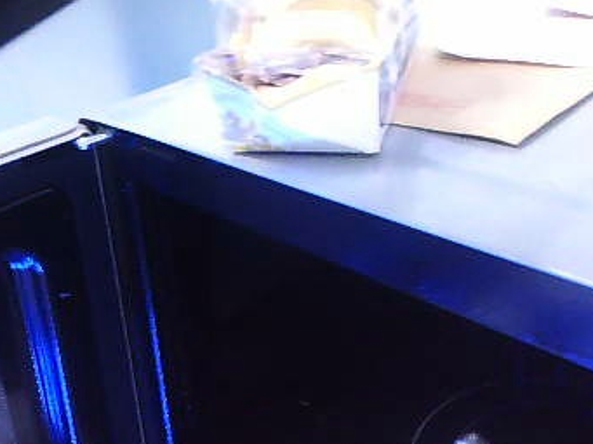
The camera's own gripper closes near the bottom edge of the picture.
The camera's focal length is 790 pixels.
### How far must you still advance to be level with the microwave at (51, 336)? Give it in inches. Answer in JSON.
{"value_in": 7.5}

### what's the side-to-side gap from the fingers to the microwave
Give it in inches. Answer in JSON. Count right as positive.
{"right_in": -2.9}

